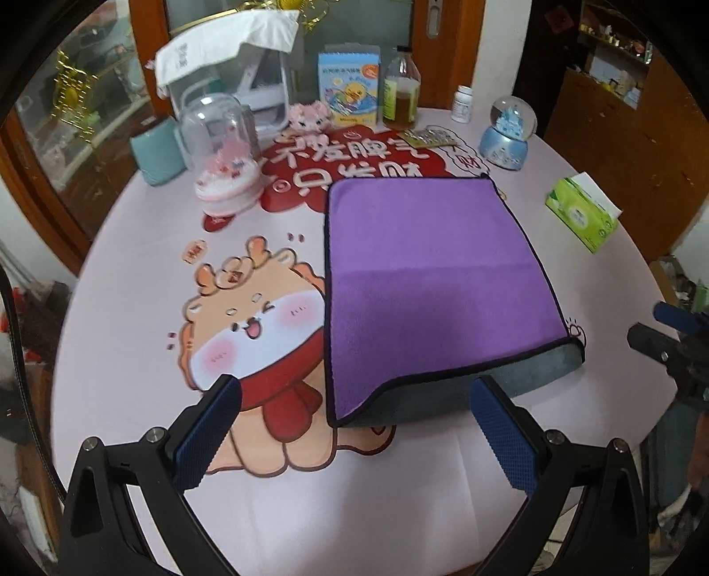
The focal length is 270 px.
<question>Point to the purple towel.</question>
<answer><426, 284></answer>
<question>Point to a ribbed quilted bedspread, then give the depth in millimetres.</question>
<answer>not in view</answer>
